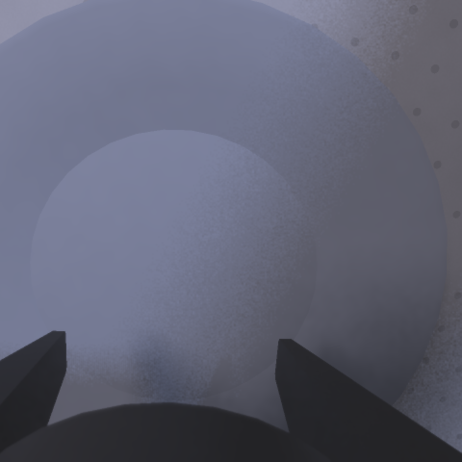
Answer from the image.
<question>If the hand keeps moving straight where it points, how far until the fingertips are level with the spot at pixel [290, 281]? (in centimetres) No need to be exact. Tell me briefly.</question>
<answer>6 centimeters or so.</answer>
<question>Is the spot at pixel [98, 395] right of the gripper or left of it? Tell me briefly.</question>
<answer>From what I can see, left.</answer>
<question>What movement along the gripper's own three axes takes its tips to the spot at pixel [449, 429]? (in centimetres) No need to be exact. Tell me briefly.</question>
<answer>Move 14 centimeters right, 8 centimeters down and 6 centimeters forward.</answer>
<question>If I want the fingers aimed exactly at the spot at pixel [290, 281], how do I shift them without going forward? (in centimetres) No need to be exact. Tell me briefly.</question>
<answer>5 centimeters right and 0 centimeters up, roughly.</answer>
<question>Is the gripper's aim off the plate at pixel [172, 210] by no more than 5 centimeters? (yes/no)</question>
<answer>yes</answer>
